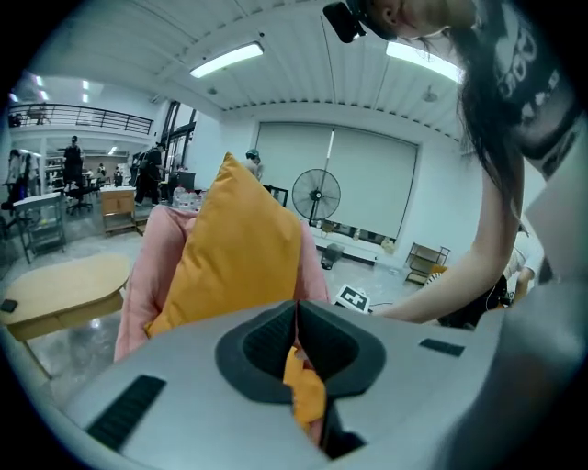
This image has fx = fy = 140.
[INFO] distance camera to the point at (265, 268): 33.7 cm.
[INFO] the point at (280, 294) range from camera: 37.8 cm.
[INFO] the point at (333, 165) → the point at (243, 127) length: 231.2 cm.
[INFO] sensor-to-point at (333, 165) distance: 252.5 cm.
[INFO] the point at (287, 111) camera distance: 232.2 cm.
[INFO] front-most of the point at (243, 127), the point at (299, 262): The point at (299, 262).
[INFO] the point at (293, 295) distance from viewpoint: 48.0 cm.
